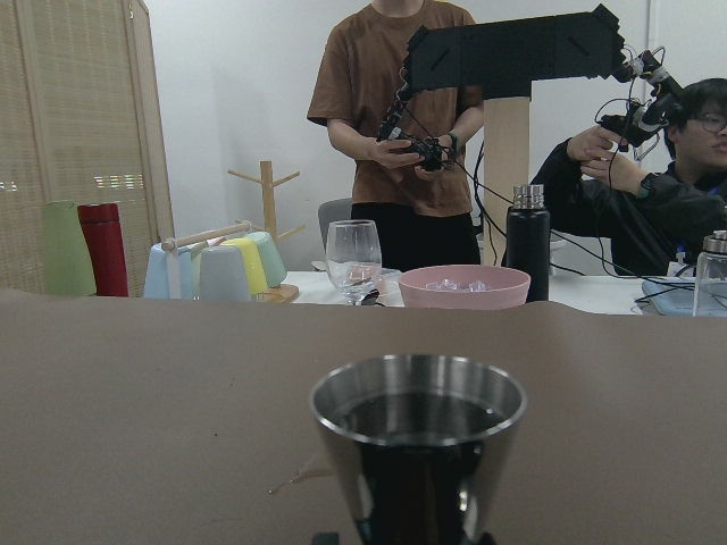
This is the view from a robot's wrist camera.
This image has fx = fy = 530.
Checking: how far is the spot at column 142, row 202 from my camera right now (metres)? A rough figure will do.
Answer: That's 1.96 m.
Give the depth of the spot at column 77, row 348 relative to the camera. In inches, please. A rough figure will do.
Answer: Depth: 21 in.
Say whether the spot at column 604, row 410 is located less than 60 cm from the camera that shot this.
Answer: Yes.
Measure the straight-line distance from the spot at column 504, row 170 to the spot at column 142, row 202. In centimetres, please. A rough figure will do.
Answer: That's roughly 140 cm.
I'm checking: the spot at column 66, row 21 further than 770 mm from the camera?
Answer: Yes.
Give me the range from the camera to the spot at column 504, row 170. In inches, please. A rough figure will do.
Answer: Approximately 44 in.
